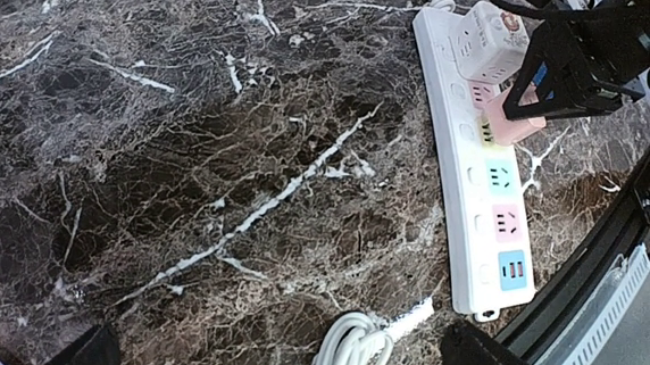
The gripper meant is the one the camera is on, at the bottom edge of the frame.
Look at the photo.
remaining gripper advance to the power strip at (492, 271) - 148 mm
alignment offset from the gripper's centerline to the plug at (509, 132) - right: 192 mm, then down: 21 mm
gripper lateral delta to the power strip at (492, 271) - right: 174 mm
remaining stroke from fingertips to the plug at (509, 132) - 206 mm
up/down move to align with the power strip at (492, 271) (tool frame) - down: 120 mm
